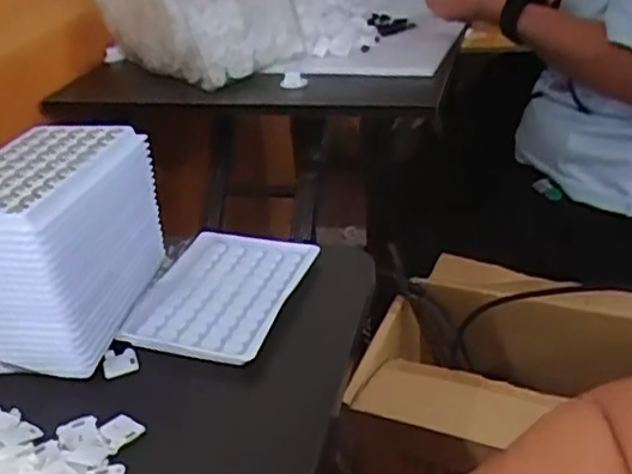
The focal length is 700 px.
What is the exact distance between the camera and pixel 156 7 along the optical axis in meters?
0.764

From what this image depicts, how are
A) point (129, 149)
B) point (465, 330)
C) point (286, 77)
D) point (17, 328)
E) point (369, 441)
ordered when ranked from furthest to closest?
point (286, 77)
point (465, 330)
point (369, 441)
point (129, 149)
point (17, 328)

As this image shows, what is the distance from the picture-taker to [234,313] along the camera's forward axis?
18.10 inches

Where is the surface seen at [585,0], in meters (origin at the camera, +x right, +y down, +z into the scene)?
(0.345, -0.302, 0.912)

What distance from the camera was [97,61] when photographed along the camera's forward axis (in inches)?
38.43

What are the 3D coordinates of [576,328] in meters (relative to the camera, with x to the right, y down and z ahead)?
(0.255, 0.090, 0.699)

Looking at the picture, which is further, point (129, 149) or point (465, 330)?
point (465, 330)

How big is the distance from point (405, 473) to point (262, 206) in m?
0.483

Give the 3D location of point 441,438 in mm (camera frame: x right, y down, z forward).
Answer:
(105, 169, 593)

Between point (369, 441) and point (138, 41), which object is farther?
point (138, 41)

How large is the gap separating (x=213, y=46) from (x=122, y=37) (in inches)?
7.58

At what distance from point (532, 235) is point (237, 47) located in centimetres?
44.3

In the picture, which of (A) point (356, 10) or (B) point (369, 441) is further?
(A) point (356, 10)

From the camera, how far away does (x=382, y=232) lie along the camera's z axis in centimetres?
90.3

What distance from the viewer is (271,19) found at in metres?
0.817

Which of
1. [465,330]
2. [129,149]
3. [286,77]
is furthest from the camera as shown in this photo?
[286,77]

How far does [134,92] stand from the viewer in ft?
3.265

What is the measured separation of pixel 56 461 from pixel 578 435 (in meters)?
0.259

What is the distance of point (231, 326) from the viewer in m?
0.448

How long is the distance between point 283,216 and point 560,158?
38.7cm

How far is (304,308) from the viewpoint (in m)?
0.530

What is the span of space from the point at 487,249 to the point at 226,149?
1.198ft

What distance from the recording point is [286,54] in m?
0.863
